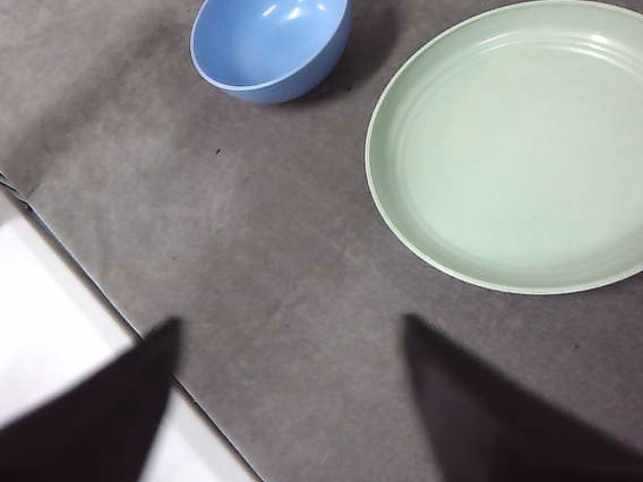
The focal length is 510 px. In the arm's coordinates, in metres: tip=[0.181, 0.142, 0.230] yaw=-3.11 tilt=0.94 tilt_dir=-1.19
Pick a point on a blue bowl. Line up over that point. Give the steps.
Blue bowl: at (269, 35)
Spot straight below the gripper: (443, 421)
Error right in the picture ≈ -0.102 m
Error up in the picture ≈ 0.317 m
Picture right, in the arm's axes = (cos(yaw), sin(yaw)) = (cos(-3.11), sin(-3.11)) = (-1.000, -0.032)
Picture up, in the arm's axes = (-sin(yaw), cos(yaw)) = (0.032, -1.000)
Move = error right × picture right + error up × picture up = -0.102 × (-1.000, -0.032) + 0.317 × (0.032, -1.000) = (0.112, -0.314) m
Target = tip + move = (0.181, 0.142) + (0.112, -0.314) = (0.293, -0.172) m
Distance to move = √(0.112² + (-0.314)²) = 0.333 m
Lined up to begin with (within 0.02 m)? 0.333 ≥ 0.02, so no
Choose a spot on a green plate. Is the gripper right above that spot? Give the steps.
Green plate: at (505, 134)
Spot straight below the gripper: (443, 421)
Error right in the picture ≈ 0.065 m
Error up in the picture ≈ 0.173 m
Picture right, in the arm's axes = (cos(yaw), sin(yaw)) = (cos(-3.11), sin(-3.11)) = (-1.000, -0.032)
Picture up, in the arm's axes = (-sin(yaw), cos(yaw)) = (0.032, -1.000)
Move = error right × picture right + error up × picture up = 0.065 × (-1.000, -0.032) + 0.173 × (0.032, -1.000) = (-0.059, -0.175) m
Target = tip + move = (0.181, 0.142) + (-0.059, -0.175) = (0.122, -0.033) m
Distance to move = √((-0.059)² + (-0.175)²) = 0.185 m
Lined up (within 0.02 m)? 0.185 ≥ 0.02, so no
